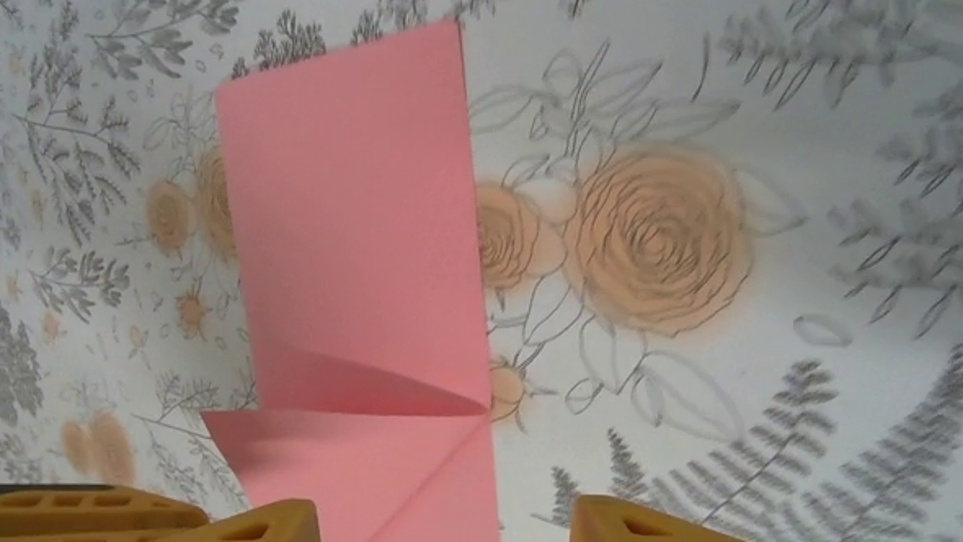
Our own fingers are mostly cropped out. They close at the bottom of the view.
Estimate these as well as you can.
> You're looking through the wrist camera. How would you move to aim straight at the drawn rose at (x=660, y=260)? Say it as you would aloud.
Right five centimetres, up two centimetres
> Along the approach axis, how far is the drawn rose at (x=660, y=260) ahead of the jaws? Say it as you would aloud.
Six centimetres
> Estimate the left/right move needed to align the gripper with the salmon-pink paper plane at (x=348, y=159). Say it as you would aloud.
Left three centimetres
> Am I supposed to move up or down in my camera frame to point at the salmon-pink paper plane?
Up
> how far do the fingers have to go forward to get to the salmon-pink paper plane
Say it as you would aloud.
Eleven centimetres
